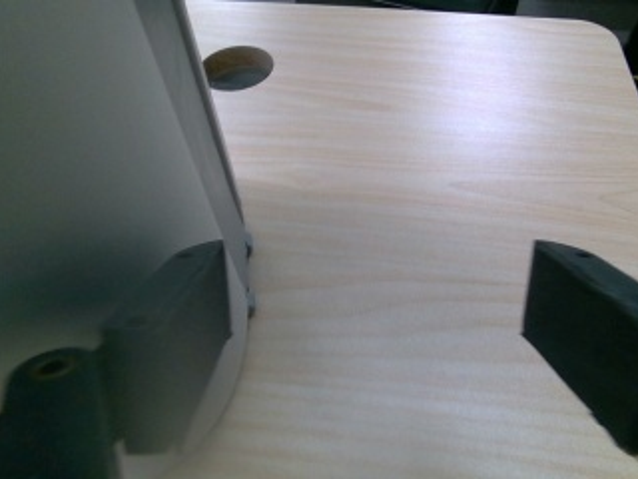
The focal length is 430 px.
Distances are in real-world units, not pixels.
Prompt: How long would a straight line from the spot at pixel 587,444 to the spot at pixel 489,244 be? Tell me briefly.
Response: 8.7 cm or so.

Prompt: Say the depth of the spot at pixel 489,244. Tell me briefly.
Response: Looks like 19.8 cm.

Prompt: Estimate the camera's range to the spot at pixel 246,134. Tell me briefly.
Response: Depth: 24.9 cm.

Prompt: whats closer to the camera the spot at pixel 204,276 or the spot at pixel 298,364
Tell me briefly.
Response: That would be the spot at pixel 204,276.

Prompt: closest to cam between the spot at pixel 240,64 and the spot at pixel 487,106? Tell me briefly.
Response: The spot at pixel 487,106, I think.

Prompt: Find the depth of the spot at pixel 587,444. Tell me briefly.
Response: The depth is 14.9 cm.

